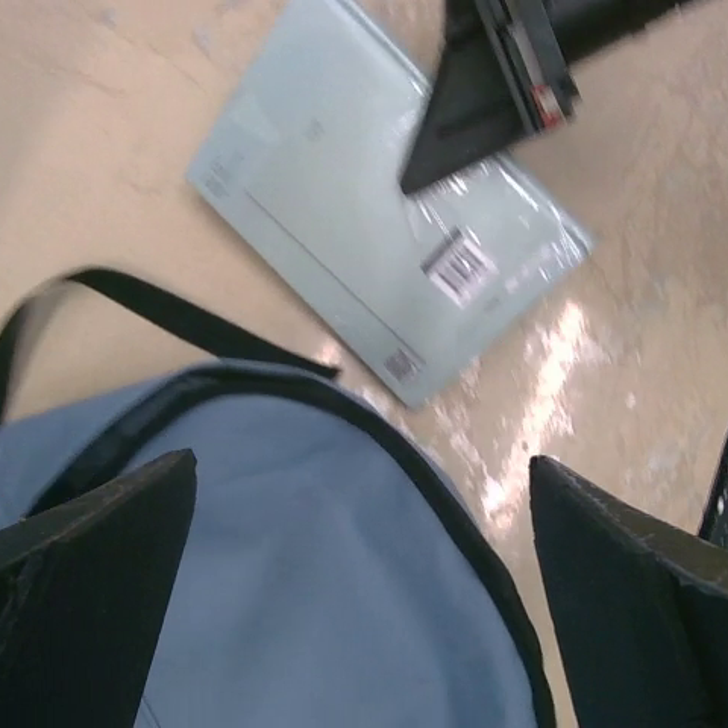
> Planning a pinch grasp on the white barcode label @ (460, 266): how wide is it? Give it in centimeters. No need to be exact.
3
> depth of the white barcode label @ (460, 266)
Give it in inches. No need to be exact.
13
